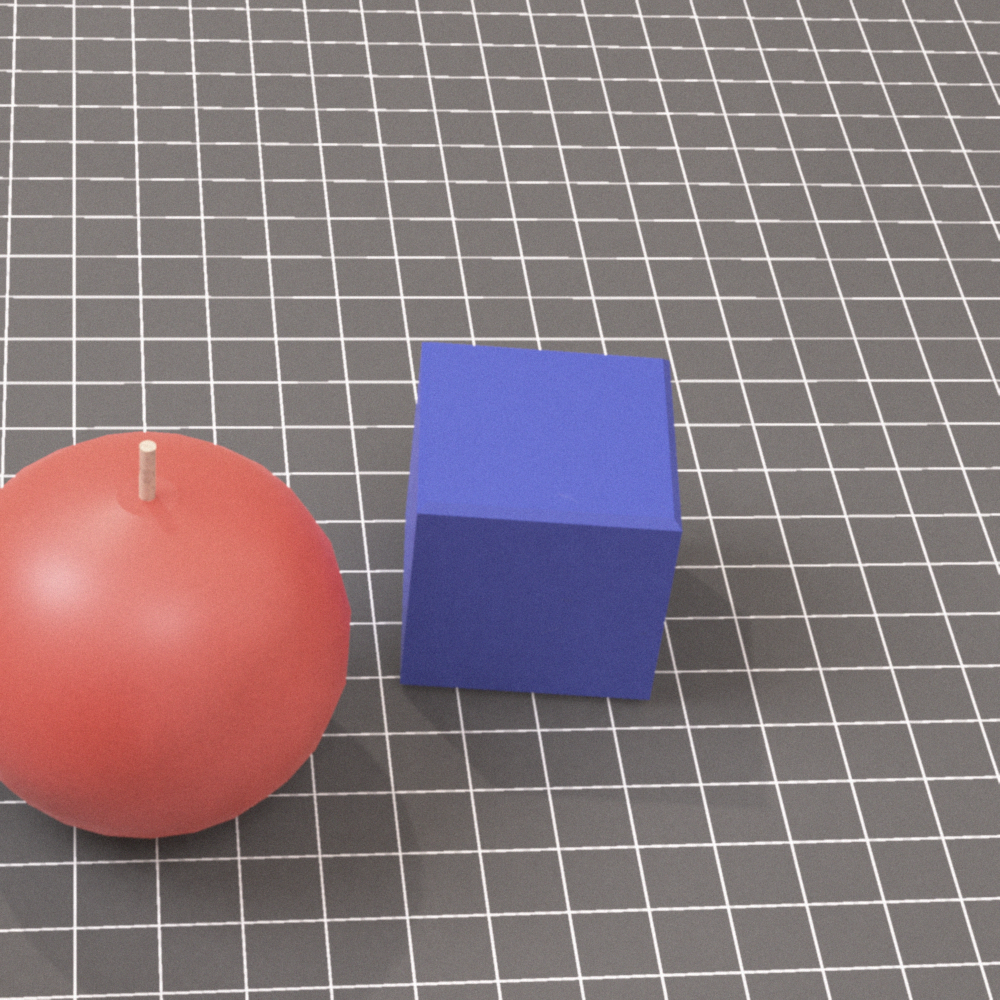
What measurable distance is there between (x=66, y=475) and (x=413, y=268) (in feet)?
0.507

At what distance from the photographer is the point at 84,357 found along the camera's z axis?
524mm

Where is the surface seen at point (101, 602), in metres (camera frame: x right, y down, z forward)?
(-0.059, 0.015, 0.399)

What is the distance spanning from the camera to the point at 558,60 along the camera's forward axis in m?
0.616

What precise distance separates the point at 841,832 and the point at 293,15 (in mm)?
258

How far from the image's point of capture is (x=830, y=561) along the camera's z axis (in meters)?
0.502

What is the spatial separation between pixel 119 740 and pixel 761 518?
6.07 inches

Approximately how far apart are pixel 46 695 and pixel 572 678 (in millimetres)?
103

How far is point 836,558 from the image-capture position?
0.502 m

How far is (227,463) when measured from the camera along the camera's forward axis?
42.2 centimetres

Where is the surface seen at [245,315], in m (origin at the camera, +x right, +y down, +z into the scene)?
(-0.051, -0.037, 0.538)

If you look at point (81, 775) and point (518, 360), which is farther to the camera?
point (518, 360)

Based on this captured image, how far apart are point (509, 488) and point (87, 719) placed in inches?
3.29

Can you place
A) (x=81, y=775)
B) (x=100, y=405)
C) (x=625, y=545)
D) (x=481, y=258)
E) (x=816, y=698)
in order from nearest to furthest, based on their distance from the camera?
(x=81, y=775), (x=625, y=545), (x=816, y=698), (x=100, y=405), (x=481, y=258)

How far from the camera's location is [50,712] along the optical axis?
401 millimetres

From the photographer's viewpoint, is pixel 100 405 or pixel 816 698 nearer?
pixel 816 698

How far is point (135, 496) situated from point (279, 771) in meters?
0.049

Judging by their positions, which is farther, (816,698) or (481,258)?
(481,258)

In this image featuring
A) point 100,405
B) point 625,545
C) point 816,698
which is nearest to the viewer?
point 625,545

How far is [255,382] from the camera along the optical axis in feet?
1.717

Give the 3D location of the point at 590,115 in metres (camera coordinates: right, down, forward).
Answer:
(0.020, -0.086, 0.601)

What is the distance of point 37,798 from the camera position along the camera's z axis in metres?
0.415

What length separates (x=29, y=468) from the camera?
1.394 feet
